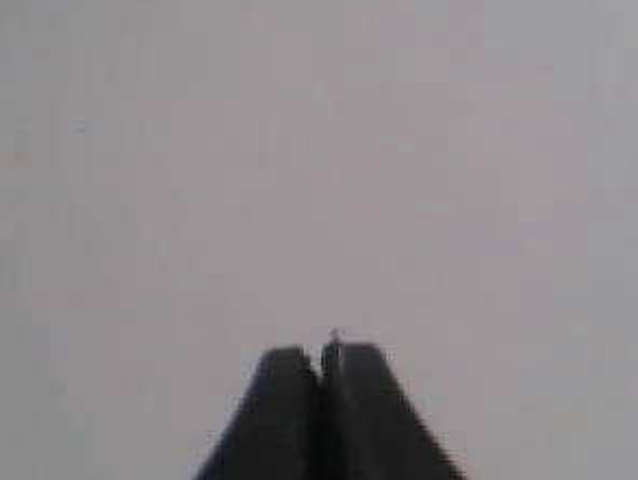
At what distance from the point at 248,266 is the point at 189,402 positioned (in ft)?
0.176

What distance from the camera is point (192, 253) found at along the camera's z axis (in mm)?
383

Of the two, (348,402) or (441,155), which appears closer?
(348,402)

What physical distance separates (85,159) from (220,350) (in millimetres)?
84

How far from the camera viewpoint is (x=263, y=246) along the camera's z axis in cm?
37.9

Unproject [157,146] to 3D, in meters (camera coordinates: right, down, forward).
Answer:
(-0.058, -0.033, 0.381)

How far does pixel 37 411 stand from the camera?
397 mm

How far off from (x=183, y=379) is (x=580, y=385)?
0.138 m

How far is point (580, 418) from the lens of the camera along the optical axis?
1.219 ft

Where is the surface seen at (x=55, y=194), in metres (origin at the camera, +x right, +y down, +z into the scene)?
(-0.096, -0.017, 0.387)

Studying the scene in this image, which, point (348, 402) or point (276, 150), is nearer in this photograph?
point (348, 402)

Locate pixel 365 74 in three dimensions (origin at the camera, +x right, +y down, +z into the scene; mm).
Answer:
(16, -57, 368)

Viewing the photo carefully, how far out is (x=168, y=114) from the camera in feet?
1.243

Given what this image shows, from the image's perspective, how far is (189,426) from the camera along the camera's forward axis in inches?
15.34

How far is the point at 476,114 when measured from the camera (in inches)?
14.36

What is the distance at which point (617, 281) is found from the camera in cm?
36.5

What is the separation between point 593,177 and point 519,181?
2.4 centimetres

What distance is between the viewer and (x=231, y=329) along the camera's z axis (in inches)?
15.13

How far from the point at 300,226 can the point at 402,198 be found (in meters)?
0.037

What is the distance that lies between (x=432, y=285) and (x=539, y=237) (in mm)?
40

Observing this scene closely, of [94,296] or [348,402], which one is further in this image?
[94,296]
